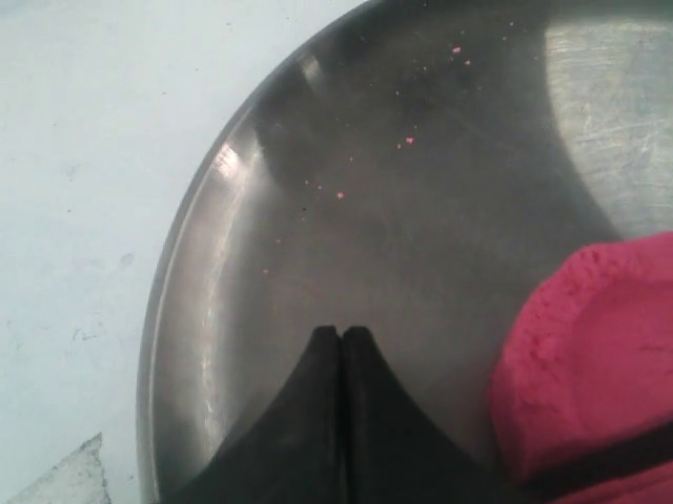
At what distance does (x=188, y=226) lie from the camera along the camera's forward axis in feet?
0.500

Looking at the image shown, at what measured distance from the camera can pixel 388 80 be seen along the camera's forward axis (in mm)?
174

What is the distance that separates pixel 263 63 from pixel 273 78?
20 mm

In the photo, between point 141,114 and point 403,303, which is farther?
point 141,114

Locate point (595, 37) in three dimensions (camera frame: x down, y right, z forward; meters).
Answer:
(-0.064, 0.088, 0.176)

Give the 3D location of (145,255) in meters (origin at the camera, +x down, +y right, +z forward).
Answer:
(0.008, -0.057, 0.156)

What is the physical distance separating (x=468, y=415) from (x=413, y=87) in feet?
0.343

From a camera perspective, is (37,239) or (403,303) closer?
(403,303)

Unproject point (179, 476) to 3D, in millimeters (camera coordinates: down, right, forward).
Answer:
(54, -34, 113)

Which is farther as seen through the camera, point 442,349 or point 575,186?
point 575,186

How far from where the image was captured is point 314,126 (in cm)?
16.9

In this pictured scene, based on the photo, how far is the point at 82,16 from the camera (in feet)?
0.729

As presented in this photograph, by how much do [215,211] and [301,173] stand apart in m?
0.029

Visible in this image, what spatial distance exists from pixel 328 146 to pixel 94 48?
0.113 metres

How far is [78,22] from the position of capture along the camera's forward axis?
0.724 feet

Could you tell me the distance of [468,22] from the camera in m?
0.178

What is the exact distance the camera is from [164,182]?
0.554ft

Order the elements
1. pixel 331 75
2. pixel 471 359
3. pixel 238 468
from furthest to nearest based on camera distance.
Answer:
1. pixel 331 75
2. pixel 471 359
3. pixel 238 468

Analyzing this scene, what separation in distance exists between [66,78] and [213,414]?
0.492 ft

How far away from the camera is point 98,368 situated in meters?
0.140

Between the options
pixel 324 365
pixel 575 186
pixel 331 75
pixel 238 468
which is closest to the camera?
pixel 238 468

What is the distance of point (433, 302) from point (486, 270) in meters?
0.017

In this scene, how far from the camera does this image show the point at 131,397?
135mm
